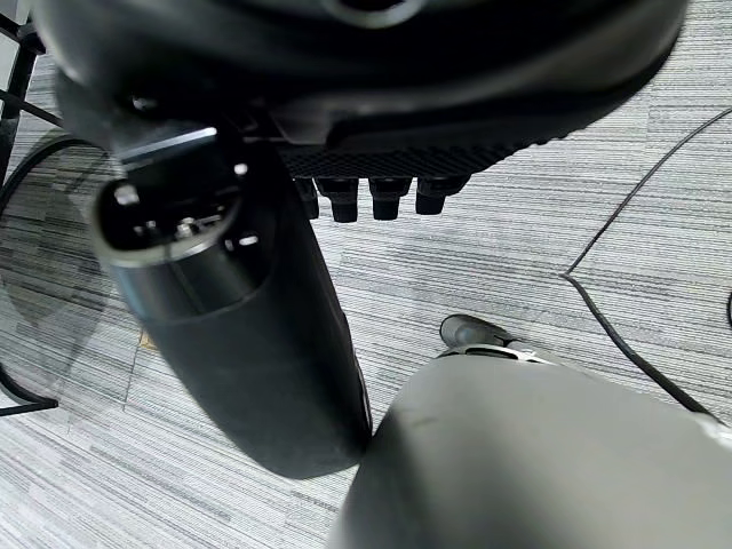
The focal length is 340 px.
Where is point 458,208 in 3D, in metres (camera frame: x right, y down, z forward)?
(0.180, -0.148, 0.665)

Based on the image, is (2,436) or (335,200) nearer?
(335,200)

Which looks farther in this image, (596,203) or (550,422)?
(596,203)

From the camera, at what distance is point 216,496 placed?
2.325 ft

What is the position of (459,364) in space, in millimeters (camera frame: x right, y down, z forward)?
(38, 32, 139)

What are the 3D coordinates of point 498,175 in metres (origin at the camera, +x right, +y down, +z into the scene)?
(0.249, -0.206, 0.646)

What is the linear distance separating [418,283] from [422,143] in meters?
0.568

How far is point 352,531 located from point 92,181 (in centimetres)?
125.0

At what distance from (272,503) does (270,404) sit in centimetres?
74.0

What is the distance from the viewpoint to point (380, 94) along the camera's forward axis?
0.179 feet

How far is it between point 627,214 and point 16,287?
5.207 feet

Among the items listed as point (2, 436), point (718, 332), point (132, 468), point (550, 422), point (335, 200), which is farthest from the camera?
point (2, 436)

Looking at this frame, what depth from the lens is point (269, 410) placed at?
0.067 meters

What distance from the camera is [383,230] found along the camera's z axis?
66.5cm

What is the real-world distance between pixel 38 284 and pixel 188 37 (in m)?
1.347

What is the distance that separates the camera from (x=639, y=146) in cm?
58.3

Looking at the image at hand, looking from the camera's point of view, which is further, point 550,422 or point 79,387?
point 79,387

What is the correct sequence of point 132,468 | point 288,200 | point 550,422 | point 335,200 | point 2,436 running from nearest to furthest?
point 288,200, point 550,422, point 335,200, point 132,468, point 2,436

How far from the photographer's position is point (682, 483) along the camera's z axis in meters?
0.080

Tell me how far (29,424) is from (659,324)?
1.474m

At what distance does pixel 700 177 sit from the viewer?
55.1 centimetres

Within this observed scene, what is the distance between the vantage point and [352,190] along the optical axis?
0.144 m

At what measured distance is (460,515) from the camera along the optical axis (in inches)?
2.66
